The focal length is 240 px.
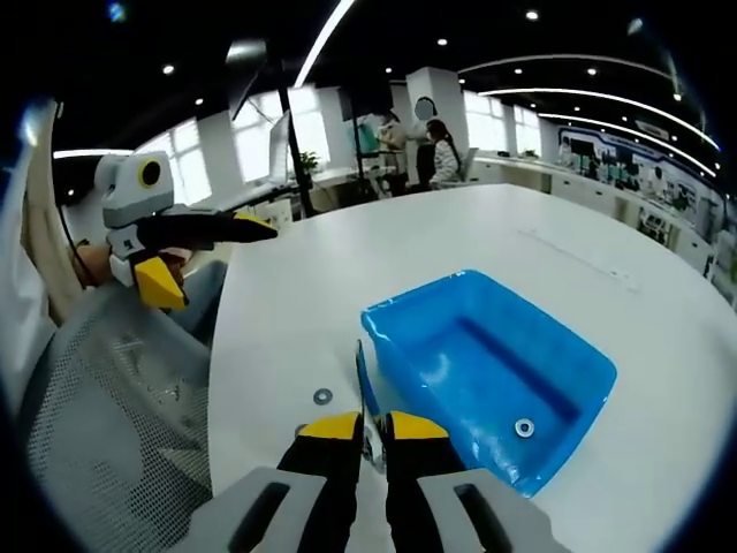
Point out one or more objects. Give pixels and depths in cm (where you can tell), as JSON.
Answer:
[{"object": "tweezers", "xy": [363, 389]}, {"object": "single washer", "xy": [525, 429], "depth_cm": 12.8}]

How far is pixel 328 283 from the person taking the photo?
339 mm

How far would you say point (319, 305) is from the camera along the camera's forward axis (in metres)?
0.295

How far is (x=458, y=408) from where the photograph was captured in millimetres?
157

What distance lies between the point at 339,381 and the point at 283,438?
0.223 ft

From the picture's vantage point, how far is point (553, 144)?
4.128 m

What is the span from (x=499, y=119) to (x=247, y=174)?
5645 mm

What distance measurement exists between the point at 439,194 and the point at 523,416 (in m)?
0.782

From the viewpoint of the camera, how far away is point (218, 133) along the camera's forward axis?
277.0cm

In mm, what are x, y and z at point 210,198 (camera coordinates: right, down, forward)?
(-2750, -1650, 3240)

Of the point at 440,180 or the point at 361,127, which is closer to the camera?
the point at 361,127

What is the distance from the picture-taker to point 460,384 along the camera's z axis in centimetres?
17.5

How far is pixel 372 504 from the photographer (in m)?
0.109

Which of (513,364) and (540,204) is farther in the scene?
(540,204)

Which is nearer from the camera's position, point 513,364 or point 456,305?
point 513,364

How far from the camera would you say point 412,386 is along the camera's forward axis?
0.146m

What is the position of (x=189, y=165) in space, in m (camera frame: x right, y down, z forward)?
(-3.064, -2.192, 2.787)

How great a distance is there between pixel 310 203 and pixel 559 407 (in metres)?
0.941
